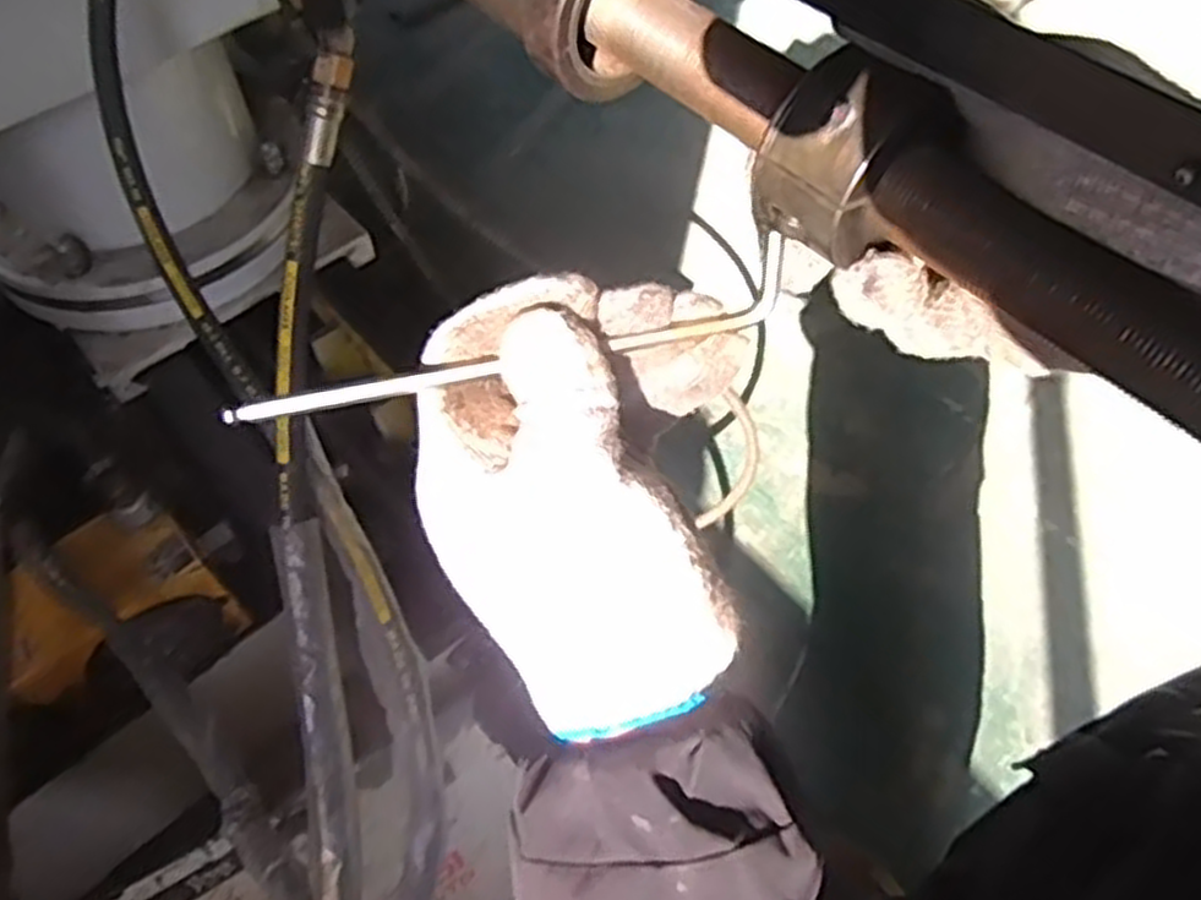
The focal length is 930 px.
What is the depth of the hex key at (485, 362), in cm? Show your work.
Opposite edges: (227, 425), (779, 236)
True size: about 18.8 cm
Size in pixels = sqrt((779 - 227)^2 + (425 - 236)^2) = 583 px
Distance = focal length * true size / size in pixels = 930 * 18.8 / 583 = 30.0 cm
